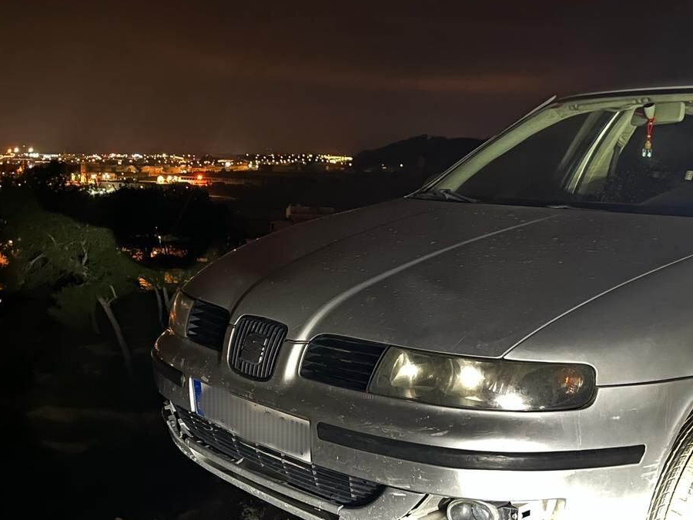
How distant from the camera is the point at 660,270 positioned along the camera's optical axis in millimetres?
2313

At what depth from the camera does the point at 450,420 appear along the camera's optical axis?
6.75ft

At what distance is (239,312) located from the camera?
2661mm

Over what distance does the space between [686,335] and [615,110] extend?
2031 mm

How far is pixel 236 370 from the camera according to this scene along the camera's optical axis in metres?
2.58

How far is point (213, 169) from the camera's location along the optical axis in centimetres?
7972

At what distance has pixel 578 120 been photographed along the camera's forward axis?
4.06 meters

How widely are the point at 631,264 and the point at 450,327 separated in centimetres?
62

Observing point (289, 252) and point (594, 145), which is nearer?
point (289, 252)

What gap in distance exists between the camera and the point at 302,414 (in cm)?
231

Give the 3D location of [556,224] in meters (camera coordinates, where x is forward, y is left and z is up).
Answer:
(2.92, -0.78, 0.13)

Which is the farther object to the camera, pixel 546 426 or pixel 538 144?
pixel 538 144

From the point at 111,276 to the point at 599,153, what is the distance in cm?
2422

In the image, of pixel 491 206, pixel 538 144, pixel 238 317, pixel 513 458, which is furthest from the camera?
pixel 538 144

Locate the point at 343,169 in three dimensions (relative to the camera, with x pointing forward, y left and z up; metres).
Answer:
(60.43, 0.29, 6.87)

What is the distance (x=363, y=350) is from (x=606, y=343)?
2.21 feet

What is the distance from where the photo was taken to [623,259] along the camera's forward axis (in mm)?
2426

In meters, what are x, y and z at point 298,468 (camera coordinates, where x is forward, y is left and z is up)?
(2.45, 0.16, -0.67)

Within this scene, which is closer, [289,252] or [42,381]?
[289,252]

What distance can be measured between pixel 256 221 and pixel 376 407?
40.7m

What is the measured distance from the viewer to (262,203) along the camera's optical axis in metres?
49.8

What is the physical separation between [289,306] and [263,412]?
35cm

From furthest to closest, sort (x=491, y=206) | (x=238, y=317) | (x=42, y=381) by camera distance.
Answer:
(x=42, y=381)
(x=491, y=206)
(x=238, y=317)
